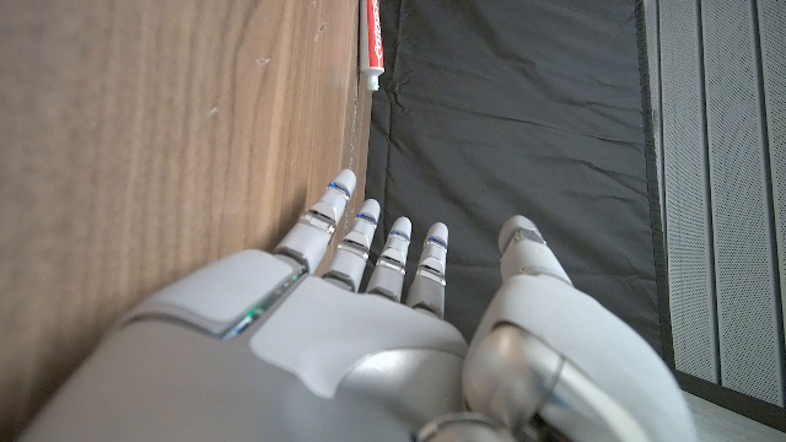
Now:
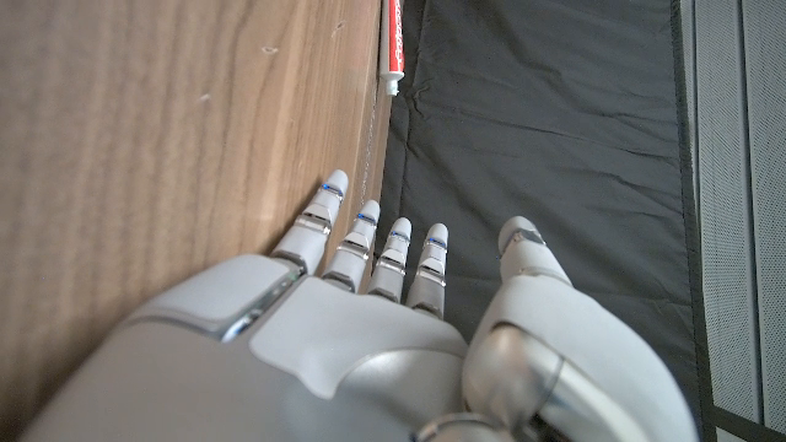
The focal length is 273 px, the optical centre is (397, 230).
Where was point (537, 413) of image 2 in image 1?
on the gripper
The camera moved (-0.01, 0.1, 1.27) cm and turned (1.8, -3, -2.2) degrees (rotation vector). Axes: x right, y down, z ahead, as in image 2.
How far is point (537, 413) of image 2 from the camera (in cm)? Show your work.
Same point in image 1: it moves with the camera, so can't triangulate
Estimated depth ~ 5.3 cm
